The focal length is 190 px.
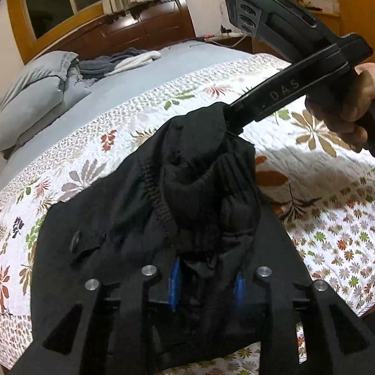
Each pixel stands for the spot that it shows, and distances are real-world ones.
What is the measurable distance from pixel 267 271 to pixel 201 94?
0.481 meters

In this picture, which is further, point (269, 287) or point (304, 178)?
point (304, 178)

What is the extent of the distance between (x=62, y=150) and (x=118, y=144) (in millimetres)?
319

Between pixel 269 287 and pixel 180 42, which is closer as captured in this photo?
pixel 269 287

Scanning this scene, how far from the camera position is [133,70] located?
1.002 metres

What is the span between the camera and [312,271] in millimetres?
149

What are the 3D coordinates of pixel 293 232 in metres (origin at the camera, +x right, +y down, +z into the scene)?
(0.116, 0.050, 0.180)

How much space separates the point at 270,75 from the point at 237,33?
1.644m

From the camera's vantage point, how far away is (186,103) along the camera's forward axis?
0.446 metres

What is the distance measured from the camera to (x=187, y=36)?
4.652ft

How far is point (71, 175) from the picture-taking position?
43.8 centimetres

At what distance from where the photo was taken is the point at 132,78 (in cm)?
86.9

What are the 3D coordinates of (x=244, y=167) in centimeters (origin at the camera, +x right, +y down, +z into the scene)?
(4.3, -1.5, 13.5)

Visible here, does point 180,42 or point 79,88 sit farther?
point 180,42

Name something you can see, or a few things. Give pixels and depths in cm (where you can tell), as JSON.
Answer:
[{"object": "button pocket", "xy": [76, 239]}, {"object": "black pants", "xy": [156, 231]}, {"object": "floral quilt", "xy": [344, 210], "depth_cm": 17.0}]

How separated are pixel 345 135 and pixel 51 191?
0.615m

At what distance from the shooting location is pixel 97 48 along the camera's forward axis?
1260 mm

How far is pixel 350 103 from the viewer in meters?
0.094
